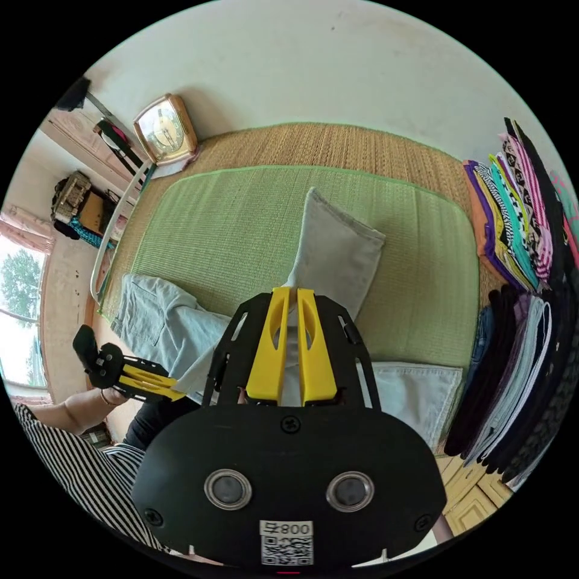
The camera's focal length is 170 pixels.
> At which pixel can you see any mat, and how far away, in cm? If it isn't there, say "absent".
<241, 217>, 38.8 cm
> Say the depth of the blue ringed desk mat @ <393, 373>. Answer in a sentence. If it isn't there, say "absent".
absent
